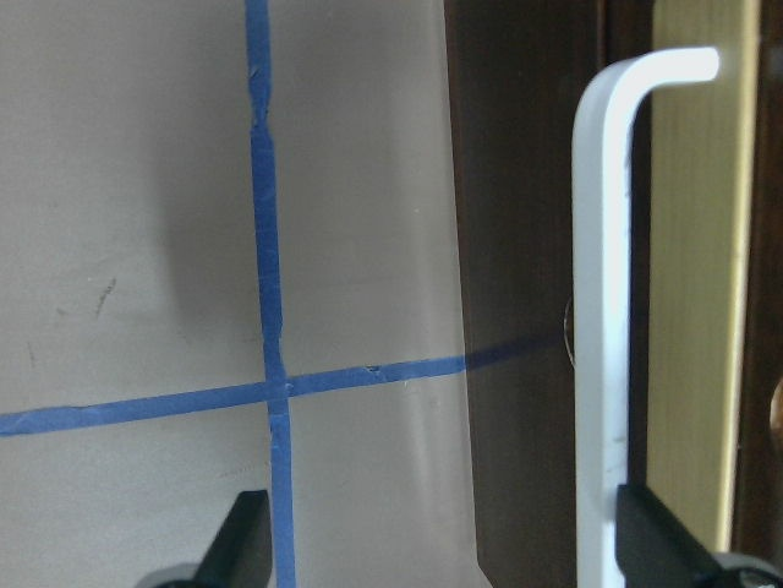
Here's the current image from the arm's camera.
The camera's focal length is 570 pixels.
Straight-line range from the fingertips to the pale strip at (697, 244): 10.1 cm.
